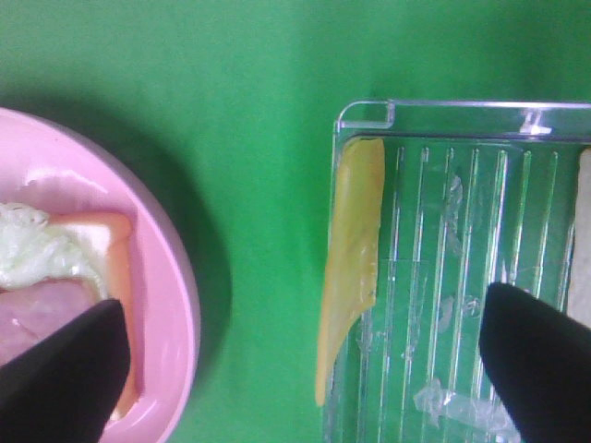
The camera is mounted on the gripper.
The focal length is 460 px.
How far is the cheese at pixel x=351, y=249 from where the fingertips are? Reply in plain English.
Close to 7.2 centimeters.
